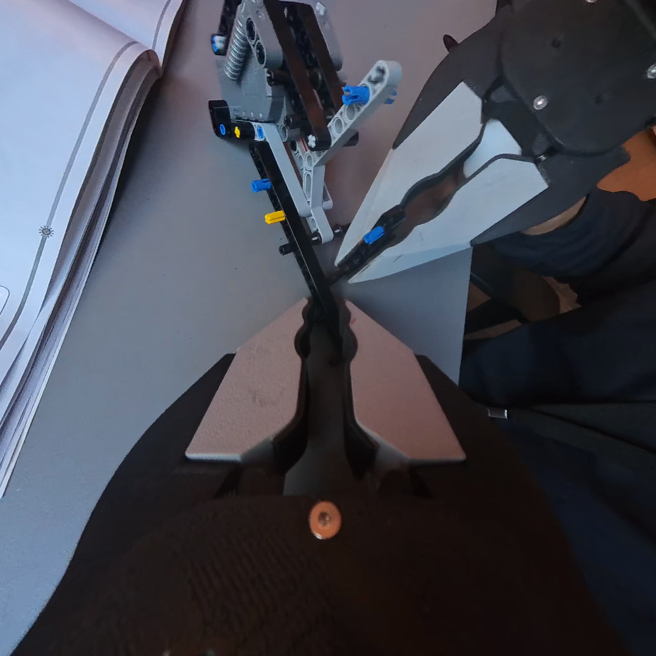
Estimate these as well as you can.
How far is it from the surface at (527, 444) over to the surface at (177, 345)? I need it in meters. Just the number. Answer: 0.259
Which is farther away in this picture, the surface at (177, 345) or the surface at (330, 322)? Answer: surface at (330, 322)
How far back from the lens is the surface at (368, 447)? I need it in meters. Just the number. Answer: 0.069
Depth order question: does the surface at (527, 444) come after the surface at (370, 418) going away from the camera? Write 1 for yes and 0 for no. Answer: 1
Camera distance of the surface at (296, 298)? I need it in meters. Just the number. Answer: 0.153
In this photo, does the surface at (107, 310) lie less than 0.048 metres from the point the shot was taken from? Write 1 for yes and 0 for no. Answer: 0
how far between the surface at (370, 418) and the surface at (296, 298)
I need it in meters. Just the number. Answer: 0.094
